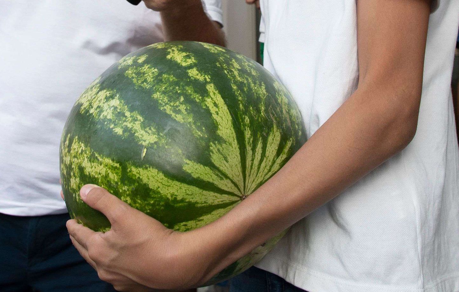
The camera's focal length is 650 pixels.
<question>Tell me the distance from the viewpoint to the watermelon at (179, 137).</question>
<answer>About 69.5 centimetres.</answer>
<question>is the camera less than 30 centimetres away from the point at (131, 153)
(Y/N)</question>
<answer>N</answer>
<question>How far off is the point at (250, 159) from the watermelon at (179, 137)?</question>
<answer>The distance is about 8.3 centimetres.</answer>
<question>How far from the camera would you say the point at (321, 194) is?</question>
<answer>Roughly 66.8 centimetres.</answer>
